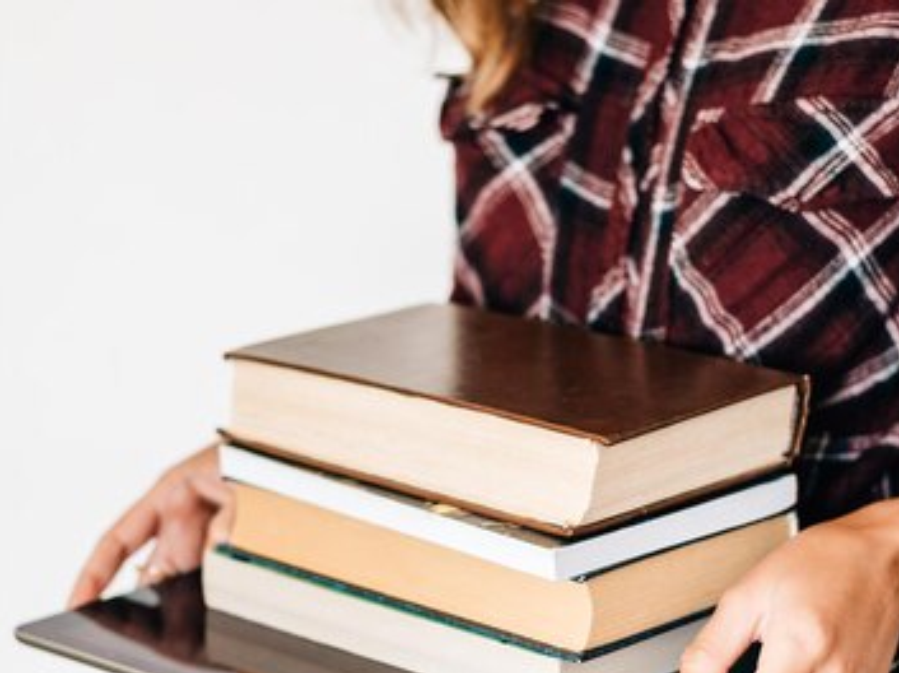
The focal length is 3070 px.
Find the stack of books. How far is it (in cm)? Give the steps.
Position in the image: (500, 500)
Edges: (235, 495), (790, 506)
Apparent size = sqrt((790 - 235)^2 + (506 - 495)^2) = 555 px
Real size: about 20.2 cm
Depth = focal length * real size / apparent size = 3070 * 20.2 / 555 = 111.7 cm
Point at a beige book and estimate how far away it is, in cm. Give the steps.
Position in the image: (492, 582)
Edges: (233, 541), (722, 592)
Apparent size = sqrt((722 - 233)^2 + (592 - 541)^2) = 492 px
Real size: about 17.9 cm
Depth = focal length * real size / apparent size = 3070 * 17.9 / 492 = 111.7 cm
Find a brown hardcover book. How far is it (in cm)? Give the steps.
Position in the image: (513, 416)
Edges: (233, 391), (798, 437)
Apparent size = sqrt((798 - 233)^2 + (437 - 391)^2) = 567 px
Real size: about 20.6 cm
Depth = focal length * real size / apparent size = 3070 * 20.6 / 567 = 111.5 cm
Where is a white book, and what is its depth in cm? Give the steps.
Position in the image: (513, 536)
Edges: (222, 475), (788, 511)
Apparent size = sqrt((788 - 222)^2 + (511 - 475)^2) = 567 px
Real size: about 20.3 cm
Depth = focal length * real size / apparent size = 3070 * 20.3 / 567 = 109.9 cm
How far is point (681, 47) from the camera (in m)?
1.267
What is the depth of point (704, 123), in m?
1.244
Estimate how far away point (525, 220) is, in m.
1.340
